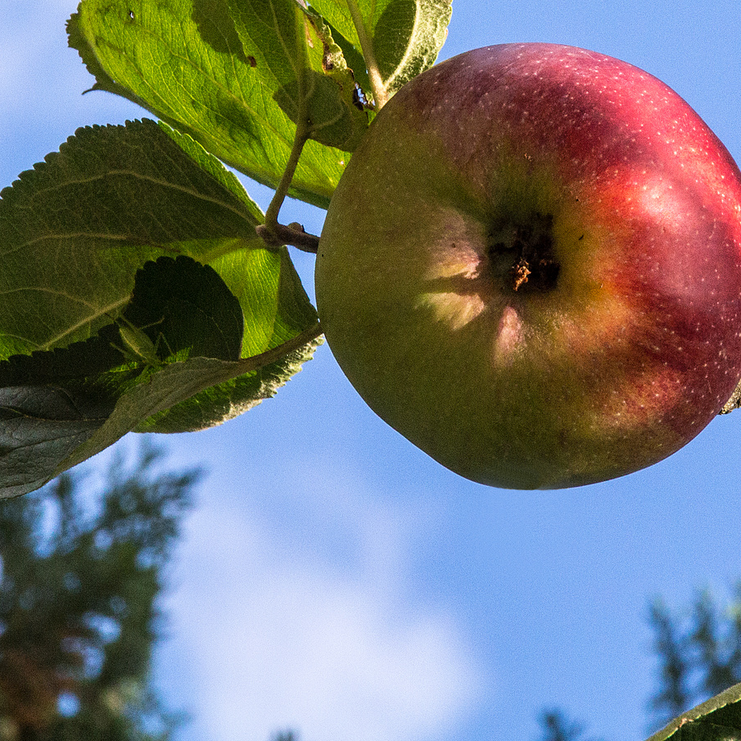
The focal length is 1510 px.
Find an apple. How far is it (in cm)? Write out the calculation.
Pixel: (542, 266)
Edge pixels: (387, 104), (697, 433)
Apparent size = √((697 − 387)² + (433 − 104)²) = 452 px
Actual size ≈ 6.9 cm
Distance from the camera = focal length × actual size ÷ apparent size = 1510 × 6.9 ÷ 452 = 23.1 cm
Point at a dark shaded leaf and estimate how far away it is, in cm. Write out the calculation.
Pixel: (196, 394)
Edge pixels: (62, 462), (313, 351)
Apparent size = √((313 − 62)² + (462 − 351)²) = 274 px
Actual size ≈ 4.8 cm
Distance from the camera = focal length × actual size ÷ apparent size = 1510 × 4.8 ÷ 274 = 26.5 cm
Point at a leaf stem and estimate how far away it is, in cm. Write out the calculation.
Pixel: (272, 214)
Edge pixels: (281, 247), (296, 124)
Apparent size = √((296 − 281)² + (247 − 124)²) = 124 px
Actual size ≈ 2.2 cm
Distance from the camera = focal length × actual size ÷ apparent size = 1510 × 2.2 ÷ 124 = 26.8 cm
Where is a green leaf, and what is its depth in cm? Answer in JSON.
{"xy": [115, 234], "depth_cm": 26.8}
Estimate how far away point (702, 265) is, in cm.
23.0
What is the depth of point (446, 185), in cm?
23.3
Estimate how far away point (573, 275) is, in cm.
23.0
